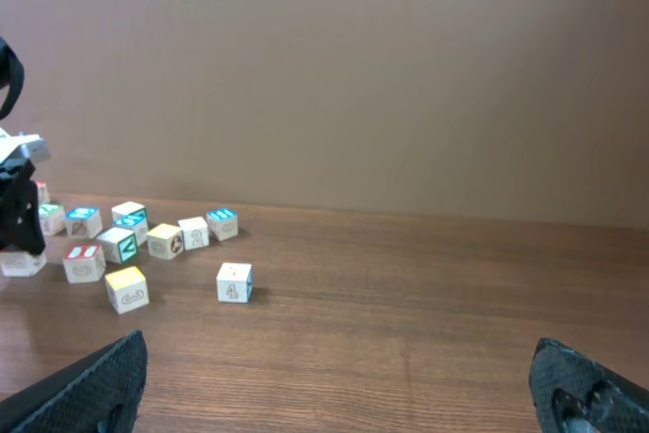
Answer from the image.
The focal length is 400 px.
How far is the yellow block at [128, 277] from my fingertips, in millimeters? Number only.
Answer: 359
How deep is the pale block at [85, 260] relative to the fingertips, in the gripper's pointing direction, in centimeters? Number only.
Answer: 28.2
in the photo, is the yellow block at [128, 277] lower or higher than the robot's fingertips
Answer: higher
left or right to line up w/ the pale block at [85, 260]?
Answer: left
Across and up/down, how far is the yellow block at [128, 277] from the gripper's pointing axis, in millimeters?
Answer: 208 left and 149 down
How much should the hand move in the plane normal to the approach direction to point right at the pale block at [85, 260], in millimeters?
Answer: 268 left and 149 down
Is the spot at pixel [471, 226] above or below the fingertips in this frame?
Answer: above
